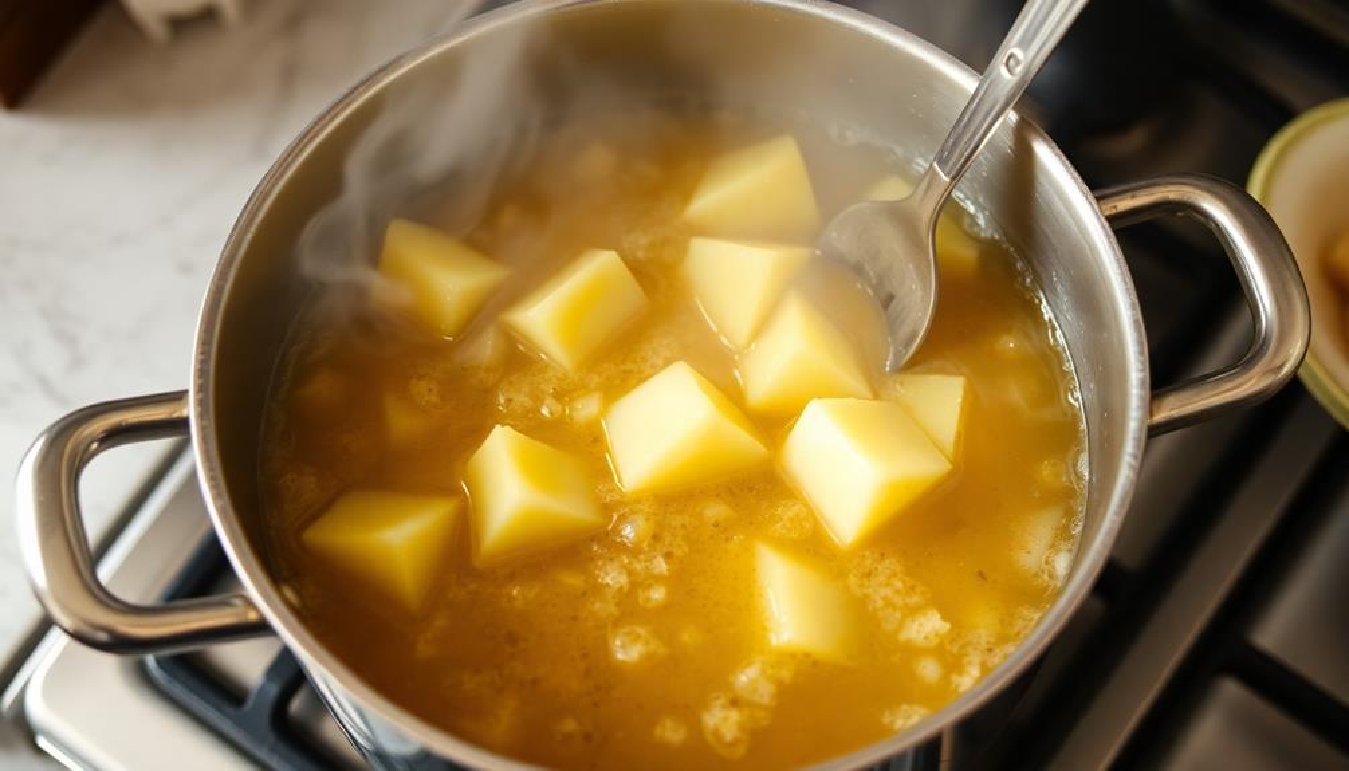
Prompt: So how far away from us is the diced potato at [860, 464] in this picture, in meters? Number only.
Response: 0.495

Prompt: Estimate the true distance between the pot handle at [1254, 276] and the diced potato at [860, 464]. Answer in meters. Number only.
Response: 0.105

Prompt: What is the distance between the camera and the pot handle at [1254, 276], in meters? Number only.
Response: 0.473

